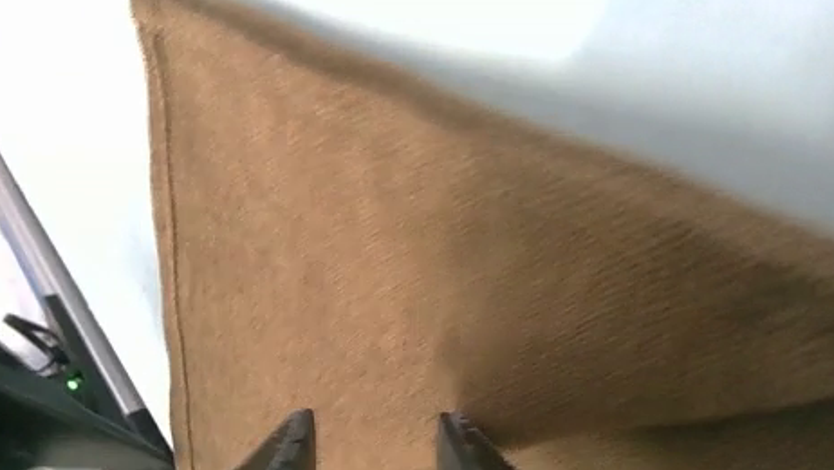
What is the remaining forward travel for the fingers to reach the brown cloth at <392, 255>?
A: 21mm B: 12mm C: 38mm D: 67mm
C
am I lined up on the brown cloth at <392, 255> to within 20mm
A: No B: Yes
B
